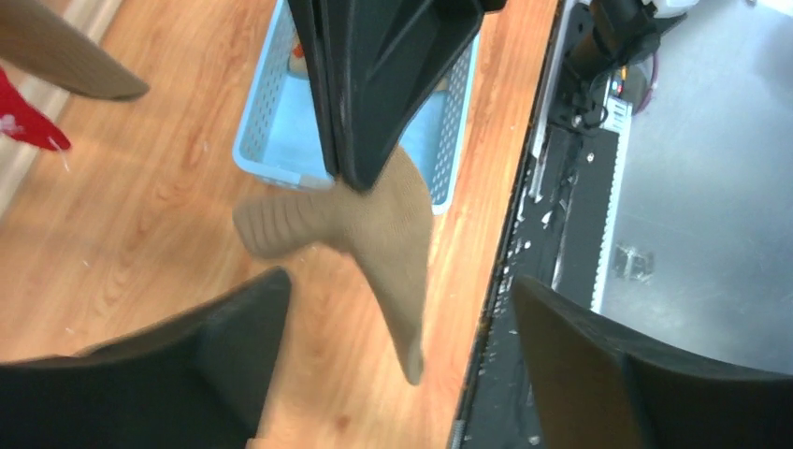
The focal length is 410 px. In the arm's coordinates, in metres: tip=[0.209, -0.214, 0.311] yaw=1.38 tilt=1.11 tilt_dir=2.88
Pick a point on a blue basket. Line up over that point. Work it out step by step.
Blue basket: pixel (276, 150)
Where the gripper would land: (400, 280)
Offset right in the picture ≈ -0.107 m
Offset up in the picture ≈ 0.173 m
Picture right, in the arm's axes = (cos(yaw), sin(yaw)) = (cos(1.38), sin(1.38)) = (0.190, 0.982)
Picture up, in the arm's axes = (-sin(yaw), cos(yaw)) = (-0.982, 0.190)
Move = offset right · picture right + offset up · picture up = -0.107 · (0.190, 0.982) + 0.173 · (-0.982, 0.190) = (-0.190, -0.072) m
New position = tip + move = (0.209, -0.214) + (-0.190, -0.072) = (0.019, -0.286) m
Length of the move = √((-0.190)² + (-0.072)²) = 0.203 m
Lined up already (within 0.02 m)? 0.203 ≥ 0.02, so no
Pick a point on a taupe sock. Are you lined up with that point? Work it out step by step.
Taupe sock: pixel (372, 224)
Where the gripper would land: (400, 280)
Offset right in the picture ≈ -0.013 m
Offset up in the picture ≈ 0.019 m
Picture right, in the arm's axes = (cos(yaw), sin(yaw)) = (cos(1.38), sin(1.38)) = (0.190, 0.982)
Picture up, in the arm's axes = (-sin(yaw), cos(yaw)) = (-0.982, 0.190)
Move = offset right · picture right + offset up · picture up = -0.013 · (0.190, 0.982) + 0.019 · (-0.982, 0.190) = (-0.021, -0.009) m
New position = tip + move = (0.209, -0.214) + (-0.021, -0.009) = (0.188, -0.223) m
Length of the move = √((-0.021)² + (-0.009)²) = 0.023 m
Lined up (within 0.02 m)? 0.023 ≥ 0.02, so no
